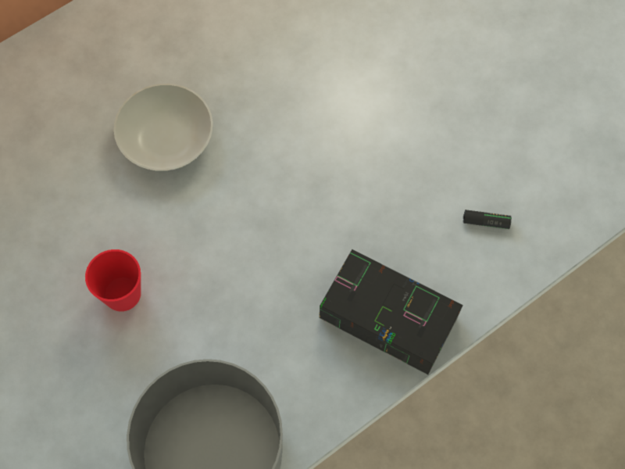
What's the range from the camera to the battery at <487, 219>? Reply in plain English. -> I'd say 1.52 metres.
Not the pixel distance, the real one: how far is the box at <390, 311> from the spot at pixel <208, 297>? Reply in plain English. -> Around 0.27 metres.
At what distance from the camera does the cup at <115, 279> appear? Reply in plain English. -> Close to 1.50 metres.
Is the bowl at <163, 127> less than 2.6 metres out from the lens? -> yes
What's the range from the camera to the spot at pixel <116, 134>? Reply in plain English. -> It's 1.55 metres away.
Camera-to-box at <390, 311> range? Reply in plain English. -> Around 1.42 metres.
How far from the camera would you say the spot at pixel <204, 130> is? Reply in plain English. -> It's roughly 1.57 metres from the lens.
